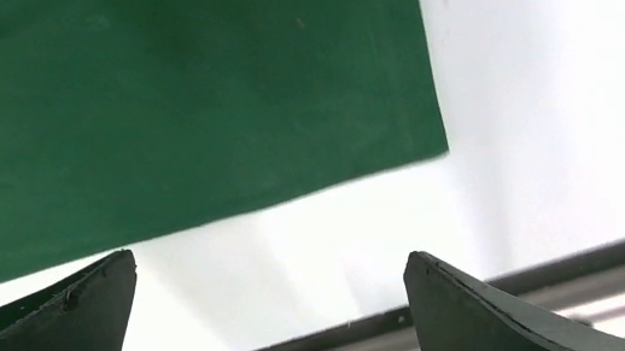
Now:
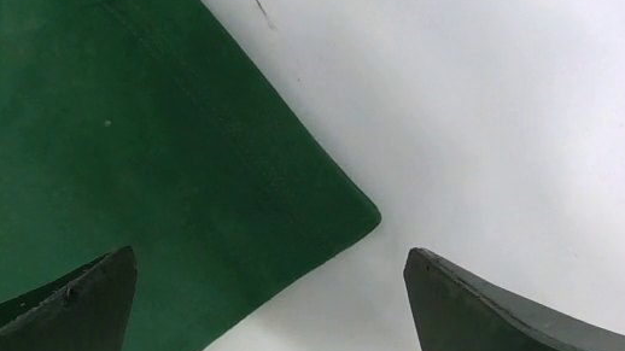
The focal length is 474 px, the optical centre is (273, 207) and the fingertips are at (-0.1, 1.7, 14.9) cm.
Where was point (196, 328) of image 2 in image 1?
[291, 185]
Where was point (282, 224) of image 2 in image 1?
[387, 135]
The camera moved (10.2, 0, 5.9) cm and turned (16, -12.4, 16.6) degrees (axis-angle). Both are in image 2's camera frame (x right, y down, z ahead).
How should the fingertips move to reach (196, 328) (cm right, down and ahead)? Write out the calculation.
Match in image 1: (291, 185)
Lens distortion: small
Without the rotation = (291, 185) rotated by (-16, 12.4, -16.6) degrees = (410, 299)
Parallax in x = 410 − 196 = 214 px
Pixels from centre = 410 − 273 = 137 px
Depth = (focal length × move right − pixels from centre × move ahead) / parallax = (474 × 10.2 − 137 × 5.9) / 214 = (4834.8 − 808.3) / 214 = 4026.5 / 214 = 18.8 cm
Right of the camera = (x − centre x) × depth / focal length = (196 − 273) × 18.8 / 474 = -3.1 cm
Down from the camera = (y − centre y) × depth / focal length = (328 − 207) × 18.8 / 474 = 4.8 cm
Offset = (right, down, depth) − fingertips = (-3.1, 4.8, 18.8) − (-0.1, 1.7, 14.9) = (-3.0, 3.1, 3.9) cm
Between the fingers? no
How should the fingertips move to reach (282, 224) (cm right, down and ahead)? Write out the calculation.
Match in image 1: (387, 135)
Lens distortion: small
Without the rotation = (387, 135) rotated by (-16, 12.4, -16.6) degrees = (492, 219)
Parallax in x = 492 − 282 = 210 px
Pixels from centre = 492 − 273 = 219 px
Depth = (focal length × move right − pixels from centre × move ahead) / parallax = (474 × 10.2 − 219 × 5.9) / 210 = (4834.8 − 1292.1) / 210 = 3542.7 / 210 = 16.9 cm
Right of the camera = (x − centre x) × depth / focal length = (282 − 273) × 16.9 / 474 = 0.3 cm
Down from the camera = (y − centre y) × depth / focal length = (224 − 207) × 16.9 / 474 = 0.6 cm
Offset = (right, down, depth) − fingertips = (0.3, 0.6, 16.9) − (-0.1, 1.7, 14.9) = (0.4, -1.1, 2.0) cm
Between the fingers? no
